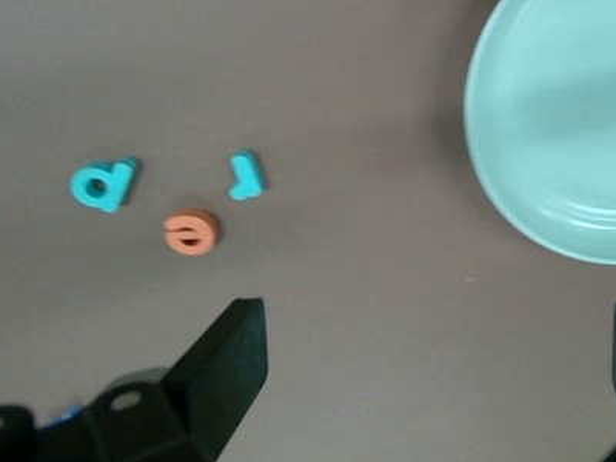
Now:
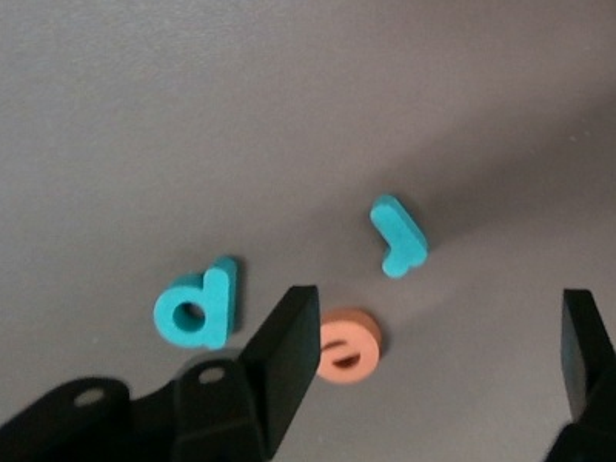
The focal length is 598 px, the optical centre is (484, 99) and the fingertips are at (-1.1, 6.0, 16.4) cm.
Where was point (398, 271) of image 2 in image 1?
[239, 197]
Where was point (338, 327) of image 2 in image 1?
[190, 219]
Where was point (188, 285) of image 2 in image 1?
[100, 169]
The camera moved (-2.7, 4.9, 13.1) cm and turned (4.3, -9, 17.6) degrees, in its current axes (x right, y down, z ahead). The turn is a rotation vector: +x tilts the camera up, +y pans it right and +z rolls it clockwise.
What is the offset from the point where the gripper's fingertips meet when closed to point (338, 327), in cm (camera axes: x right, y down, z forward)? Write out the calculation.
In image 1: (190, 219)
Lens distortion: small
With the camera's turn undone = (190, 219) rotated by (-4.3, 9, -17.6) degrees = (346, 325)
Disparity in x = 346 − 338 = 8 px, too small to triangulate
Estimated depth ≈ 20.6 cm
Right of the camera = (x − centre x) × depth / focal length = (338 − 484) × 20.6 / 598 = -5.0 cm
Down from the camera = (y − centre y) × depth / focal length = (327 − 99) × 20.6 / 598 = 7.9 cm
From the fingertips = (right, down, depth) − fingertips = (-5.0, 7.9, 20.6) − (-1.1, 6.0, 16.4) = (-3.9, 1.9, 4.2) cm
Between the fingers? no
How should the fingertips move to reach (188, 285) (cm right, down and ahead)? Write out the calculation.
In image 1: (100, 169)
Lens distortion: small
With the camera's turn undone = (100, 169) rotated by (-4.3, 9, -17.6) degrees = (257, 300)
Disparity in x = 257 − 188 = 69 px
Pixels from centre = 257 − 484 = -227 px
Depth = (focal length × move right − pixels from centre × move ahead) / disparity = (598 × (-2.7) − (-227) × 13.1) / 69 = (-1614.6 − (-2973.7)) / 69 = 1359.1 / 69 = 19.7 cm
Right of the camera = (x − centre x) × depth / focal length = (188 − 484) × 19.7 / 598 = -9.8 cm
Down from the camera = (y − centre y) × depth / focal length = (285 − 99) × 19.7 / 598 = 6.1 cm
From the fingertips = (right, down, depth) − fingertips = (-9.8, 6.1, 19.7) − (-1.1, 6.0, 16.4) = (-8.7, 0.1, 3.3) cm
Between the fingers? no
